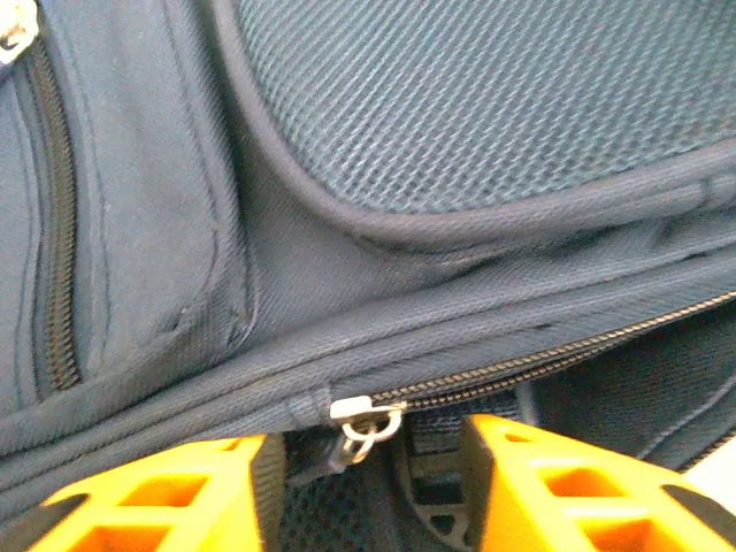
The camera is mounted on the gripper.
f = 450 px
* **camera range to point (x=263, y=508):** 7.7 centimetres.
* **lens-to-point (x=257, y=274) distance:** 10.6 centimetres.
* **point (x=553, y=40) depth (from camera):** 8.4 centimetres.
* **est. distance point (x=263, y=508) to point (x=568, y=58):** 9.7 centimetres.
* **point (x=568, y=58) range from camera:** 8.2 centimetres.
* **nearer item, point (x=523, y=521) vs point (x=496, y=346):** Point (x=523, y=521).
